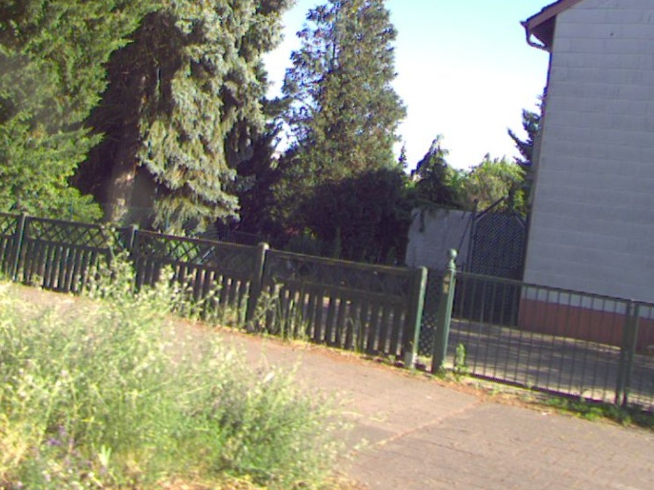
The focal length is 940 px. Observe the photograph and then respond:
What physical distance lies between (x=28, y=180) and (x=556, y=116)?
10024 millimetres

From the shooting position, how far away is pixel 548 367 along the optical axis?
12.7 metres

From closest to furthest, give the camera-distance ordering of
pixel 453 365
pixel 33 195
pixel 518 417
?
pixel 518 417
pixel 453 365
pixel 33 195

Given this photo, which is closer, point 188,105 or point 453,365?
point 453,365

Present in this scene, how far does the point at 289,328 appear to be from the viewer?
402 inches

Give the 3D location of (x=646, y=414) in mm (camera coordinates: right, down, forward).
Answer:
(2833, 1451, 8763)

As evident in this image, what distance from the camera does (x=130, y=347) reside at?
201 inches

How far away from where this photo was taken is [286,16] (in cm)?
2151

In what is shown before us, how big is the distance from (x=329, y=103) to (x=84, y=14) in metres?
14.5

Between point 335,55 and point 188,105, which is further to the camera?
point 335,55

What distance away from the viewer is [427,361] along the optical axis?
1001cm

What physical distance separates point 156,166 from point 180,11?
10.3 feet

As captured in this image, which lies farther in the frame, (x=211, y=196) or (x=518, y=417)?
(x=211, y=196)

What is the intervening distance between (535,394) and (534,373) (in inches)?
100

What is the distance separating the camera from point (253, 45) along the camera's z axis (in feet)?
66.8

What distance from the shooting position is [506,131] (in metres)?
42.2

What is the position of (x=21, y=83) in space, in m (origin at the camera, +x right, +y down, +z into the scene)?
(-4.97, -2.53, 14.76)

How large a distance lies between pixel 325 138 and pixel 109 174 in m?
8.03

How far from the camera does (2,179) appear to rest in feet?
45.8

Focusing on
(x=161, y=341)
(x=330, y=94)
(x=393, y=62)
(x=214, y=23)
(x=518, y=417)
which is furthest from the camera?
(x=393, y=62)

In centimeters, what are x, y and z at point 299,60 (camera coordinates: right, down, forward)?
(-91, -563, 2957)

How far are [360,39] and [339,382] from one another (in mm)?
21511

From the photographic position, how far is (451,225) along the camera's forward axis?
2847 centimetres
